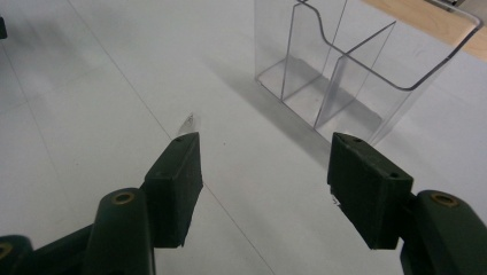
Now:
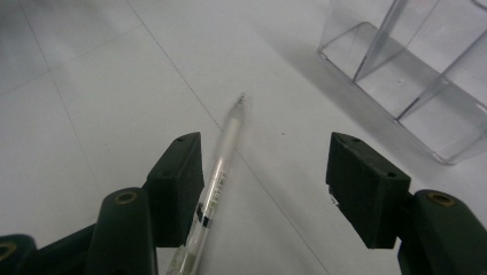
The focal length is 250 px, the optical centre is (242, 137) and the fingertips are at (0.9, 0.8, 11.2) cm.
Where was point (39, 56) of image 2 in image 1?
[18, 89]
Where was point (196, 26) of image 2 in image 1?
[157, 62]
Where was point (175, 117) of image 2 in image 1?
[136, 135]
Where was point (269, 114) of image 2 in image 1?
[213, 128]
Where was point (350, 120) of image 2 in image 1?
[279, 131]
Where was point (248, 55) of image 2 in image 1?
[199, 83]
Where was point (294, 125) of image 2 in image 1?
[234, 137]
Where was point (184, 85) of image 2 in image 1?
[145, 109]
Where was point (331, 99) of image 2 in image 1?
[264, 115]
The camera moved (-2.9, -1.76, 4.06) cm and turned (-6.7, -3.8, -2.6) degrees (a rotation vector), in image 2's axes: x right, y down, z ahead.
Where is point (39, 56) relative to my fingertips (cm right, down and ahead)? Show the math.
Same point in image 1: (18, 89)
Lens distortion: small
Corrected for the turn = (18, 89) rotated by (6.7, 3.8, 2.6) degrees = (43, 52)
Disparity in x = 43 - 39 = 4 px, too small to triangulate
Depth by eye ≈ 22.5 cm
Right of the camera ≈ -18.4 cm
Down from the camera ≈ -7.4 cm
From the fingertips = (right, down, depth) - fingertips = (-18.4, -7.4, 22.5) - (0.9, 0.8, 11.2) = (-19.3, -8.2, 11.3) cm
Between the fingers? no
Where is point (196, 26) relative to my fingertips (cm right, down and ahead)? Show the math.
Same point in image 1: (157, 62)
Lens distortion: small
Corrected for the turn = (157, 62) rotated by (6.7, 3.8, 2.6) degrees = (176, 27)
Disparity in x = 176 - 196 = -20 px
Pixels from centre = 176 - 242 = -66 px
Depth = (focal length × move right - pixels from centre × move ahead) / disparity = (250 × (-2.9) - (-66) × 4.06) / (-20) = (-725 - (-267.96)) / (-20) = -457.04 / (-20) = 22.9 cm
Right of the camera = (x - centre x) × depth / focal length = (196 - 242) × 22.9 / 250 = -4.2 cm
Down from the camera = (y - centre y) × depth / focal length = (26 - 137) × 22.9 / 250 = -10.2 cm
From the fingertips = (right, down, depth) - fingertips = (-4.2, -10.2, 22.9) - (0.9, 0.8, 11.2) = (-5.1, -11.0, 11.7) cm
Between the fingers? no
